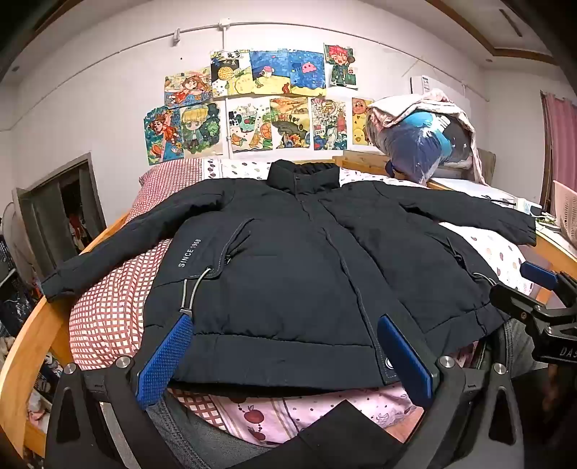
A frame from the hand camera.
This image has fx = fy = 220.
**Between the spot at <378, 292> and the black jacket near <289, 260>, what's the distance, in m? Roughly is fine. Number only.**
0.11

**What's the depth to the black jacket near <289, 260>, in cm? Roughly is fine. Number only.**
25

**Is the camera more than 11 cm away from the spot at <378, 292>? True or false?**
True.

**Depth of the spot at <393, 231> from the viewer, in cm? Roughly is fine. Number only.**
38

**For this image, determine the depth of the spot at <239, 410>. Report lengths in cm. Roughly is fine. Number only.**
17

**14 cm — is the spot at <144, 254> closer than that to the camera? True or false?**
False.

